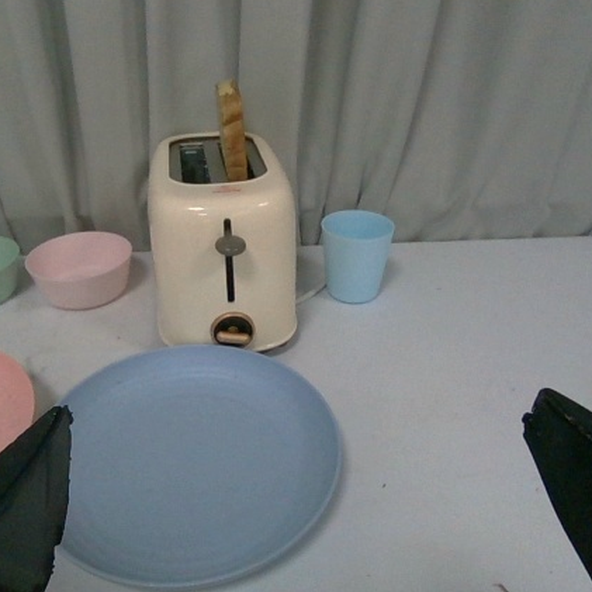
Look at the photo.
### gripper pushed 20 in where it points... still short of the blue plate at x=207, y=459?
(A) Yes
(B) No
B

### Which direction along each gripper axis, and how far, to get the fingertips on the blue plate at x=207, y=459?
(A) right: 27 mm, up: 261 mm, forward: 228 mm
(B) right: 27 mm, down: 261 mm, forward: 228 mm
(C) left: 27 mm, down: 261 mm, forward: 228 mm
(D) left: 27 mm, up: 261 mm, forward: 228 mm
C

